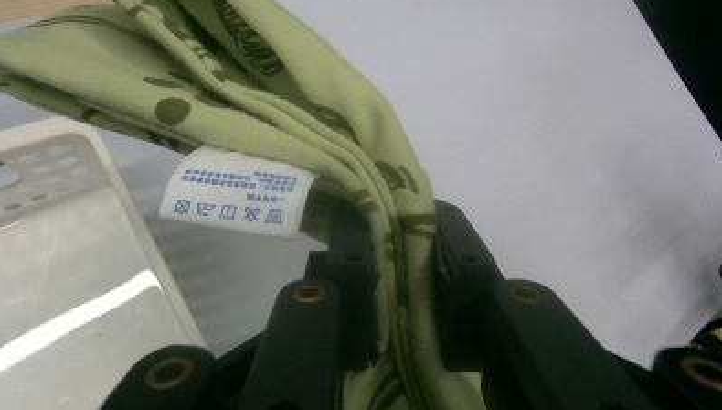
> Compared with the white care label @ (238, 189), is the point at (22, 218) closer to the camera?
No.
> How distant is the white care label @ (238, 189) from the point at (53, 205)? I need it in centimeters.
24.3
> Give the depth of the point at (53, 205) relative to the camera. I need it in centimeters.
25.5
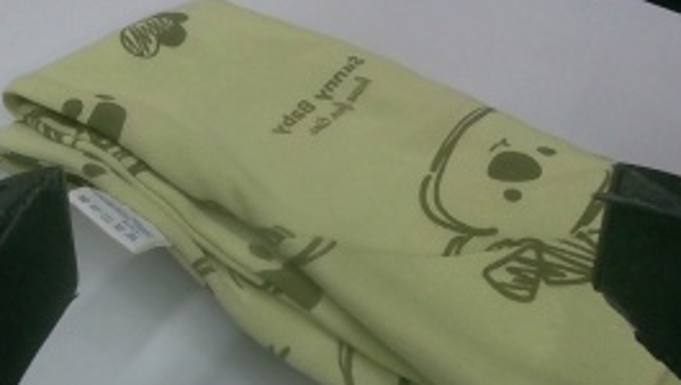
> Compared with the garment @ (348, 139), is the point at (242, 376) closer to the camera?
Yes.
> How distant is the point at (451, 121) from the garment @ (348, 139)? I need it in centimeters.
3.8
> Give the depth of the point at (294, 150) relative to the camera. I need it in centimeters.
19.3
